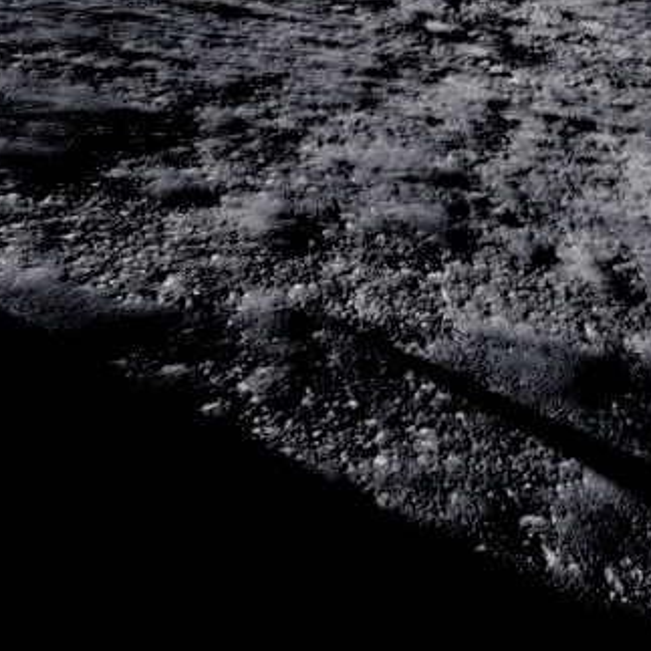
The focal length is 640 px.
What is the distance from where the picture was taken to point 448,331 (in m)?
5.60

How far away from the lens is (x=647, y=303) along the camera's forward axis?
7430 millimetres

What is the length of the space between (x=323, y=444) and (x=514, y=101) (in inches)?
465

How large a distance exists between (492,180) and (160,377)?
688 centimetres

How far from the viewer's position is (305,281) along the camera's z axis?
5595mm

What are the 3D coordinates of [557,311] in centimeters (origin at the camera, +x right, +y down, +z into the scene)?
(243, -15, 654)

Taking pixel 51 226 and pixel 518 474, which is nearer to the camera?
pixel 518 474

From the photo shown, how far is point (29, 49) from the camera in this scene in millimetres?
8503

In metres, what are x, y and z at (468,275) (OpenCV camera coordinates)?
(1.50, -0.52, 6.59)

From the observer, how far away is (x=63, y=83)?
7916 millimetres

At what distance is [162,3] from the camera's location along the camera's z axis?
11.8 meters

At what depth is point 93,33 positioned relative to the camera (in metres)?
9.61

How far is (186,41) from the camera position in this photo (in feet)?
34.1

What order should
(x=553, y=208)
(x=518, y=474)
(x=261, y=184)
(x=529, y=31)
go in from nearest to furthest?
1. (x=518, y=474)
2. (x=261, y=184)
3. (x=553, y=208)
4. (x=529, y=31)

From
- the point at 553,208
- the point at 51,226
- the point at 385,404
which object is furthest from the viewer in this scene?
the point at 553,208

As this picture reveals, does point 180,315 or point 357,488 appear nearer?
point 357,488

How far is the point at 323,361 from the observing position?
4.60 metres

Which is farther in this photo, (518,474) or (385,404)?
(385,404)

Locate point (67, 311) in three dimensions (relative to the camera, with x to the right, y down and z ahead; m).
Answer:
(-1.66, -0.09, 4.40)

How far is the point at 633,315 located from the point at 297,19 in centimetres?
989

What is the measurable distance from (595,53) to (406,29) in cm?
733

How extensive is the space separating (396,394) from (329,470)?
3.46 ft

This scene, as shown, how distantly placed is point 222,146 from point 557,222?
181 inches
